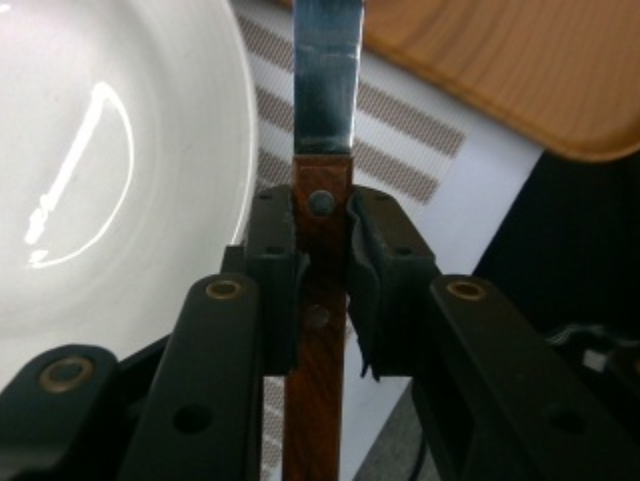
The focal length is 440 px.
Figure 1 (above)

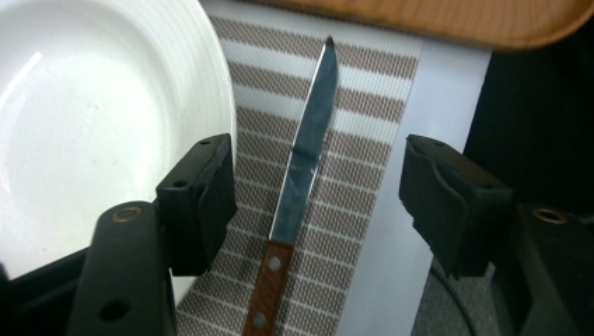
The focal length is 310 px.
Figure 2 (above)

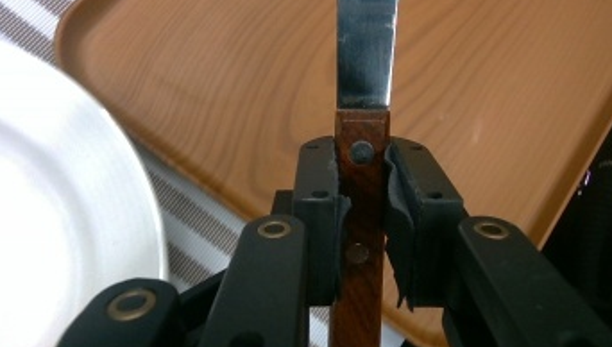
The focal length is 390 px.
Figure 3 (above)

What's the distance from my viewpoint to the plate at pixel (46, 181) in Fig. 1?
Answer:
approximately 17.9 cm
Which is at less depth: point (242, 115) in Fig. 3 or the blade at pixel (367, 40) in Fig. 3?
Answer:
the blade at pixel (367, 40) in Fig. 3
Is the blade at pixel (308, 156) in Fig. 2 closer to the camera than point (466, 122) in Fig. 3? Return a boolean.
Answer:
true
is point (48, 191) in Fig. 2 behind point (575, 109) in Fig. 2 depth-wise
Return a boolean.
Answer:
true
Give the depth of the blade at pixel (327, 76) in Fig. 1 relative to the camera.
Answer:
approximately 9.2 cm
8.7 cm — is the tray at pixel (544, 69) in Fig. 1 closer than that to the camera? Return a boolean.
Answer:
false
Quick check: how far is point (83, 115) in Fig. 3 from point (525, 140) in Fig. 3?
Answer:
approximately 23.2 cm
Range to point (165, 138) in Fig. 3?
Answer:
approximately 20.2 cm
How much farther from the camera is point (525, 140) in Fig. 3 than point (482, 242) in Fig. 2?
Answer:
14.9 cm
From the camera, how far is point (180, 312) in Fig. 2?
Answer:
approximately 16.0 cm
